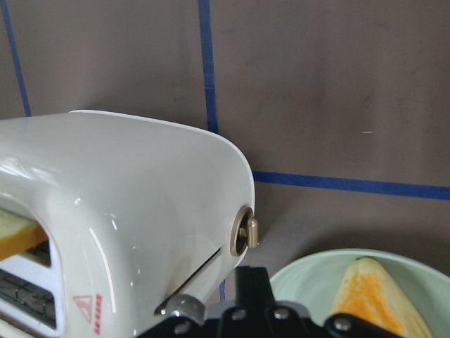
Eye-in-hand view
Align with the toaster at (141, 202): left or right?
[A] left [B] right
A
